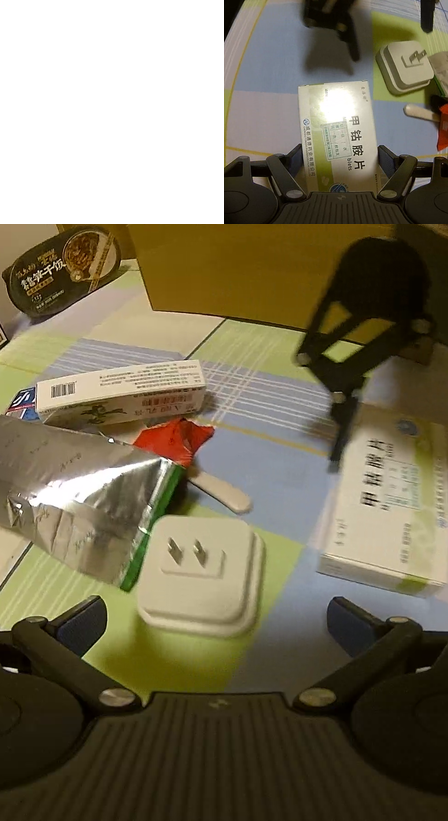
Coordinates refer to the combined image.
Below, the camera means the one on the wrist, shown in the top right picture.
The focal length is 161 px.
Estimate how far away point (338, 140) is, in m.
0.116
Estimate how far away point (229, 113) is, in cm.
14.0
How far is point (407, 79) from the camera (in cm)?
14.9
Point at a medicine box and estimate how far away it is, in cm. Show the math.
Position in the image: (337, 130)
Endpoints: (301, 143), (375, 136)
Size in pixels = √((375 - 301)² + (143 - 136)²) = 74 px
Physical size ≈ 5.7 cm
Distance = focal length × physical size / size in pixels = 161 × 5.7 / 74 = 12.4 cm
